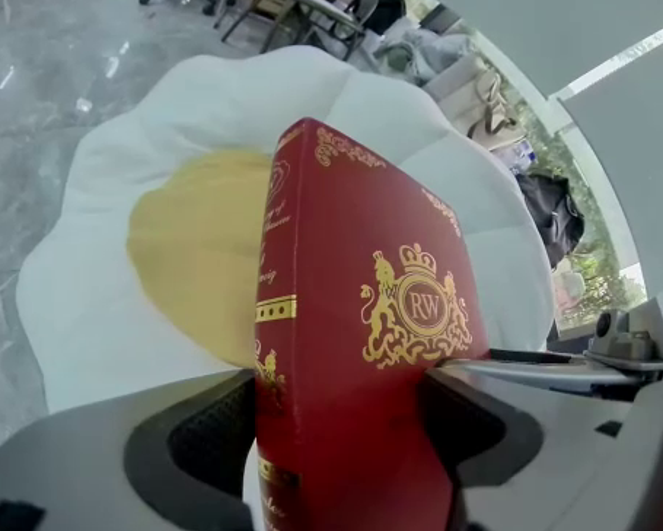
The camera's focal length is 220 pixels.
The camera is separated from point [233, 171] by 33.3 centimetres.
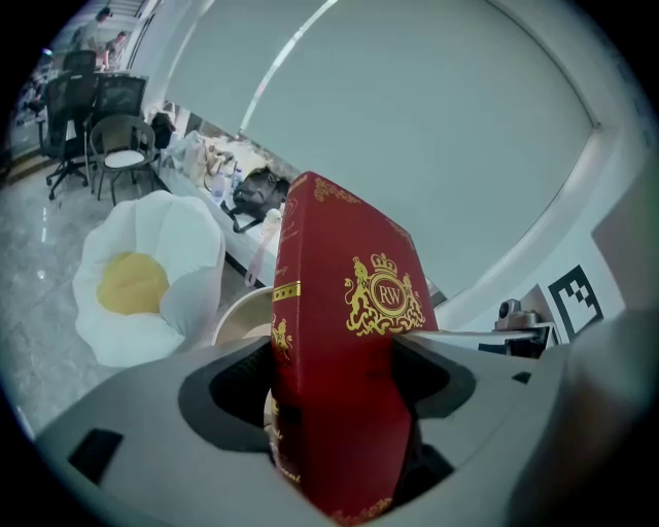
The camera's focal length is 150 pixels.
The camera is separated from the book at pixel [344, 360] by 7.7 centimetres.
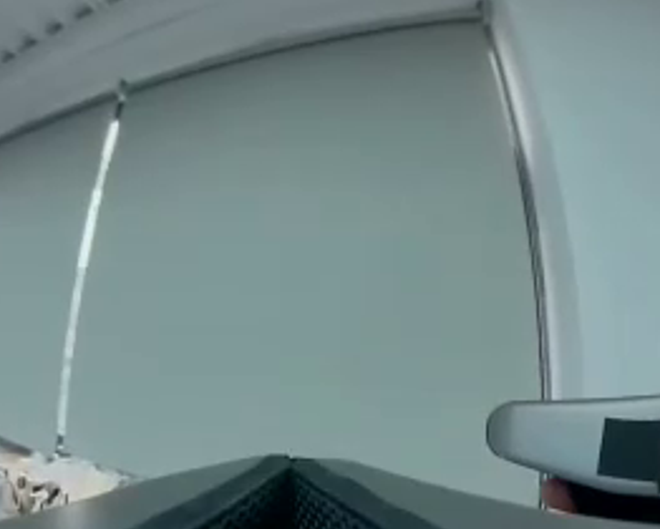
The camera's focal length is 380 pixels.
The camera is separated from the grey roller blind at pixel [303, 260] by 123.7 centimetres.
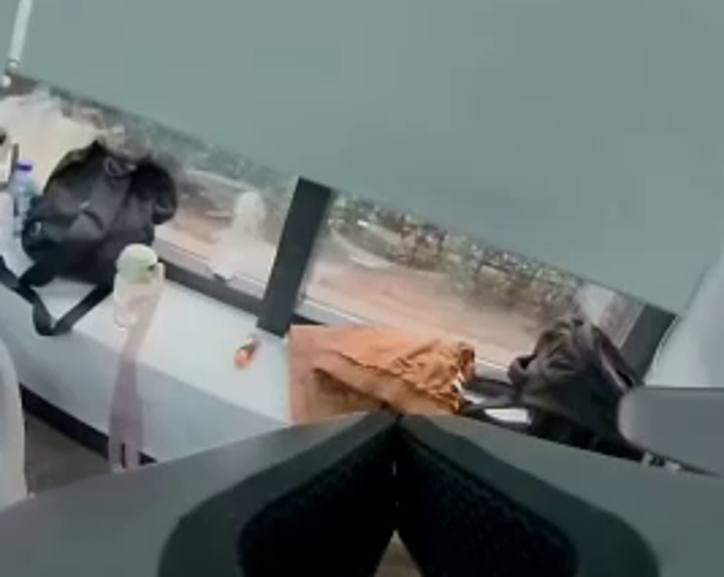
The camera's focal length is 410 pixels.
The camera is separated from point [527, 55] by 62.9 centimetres.
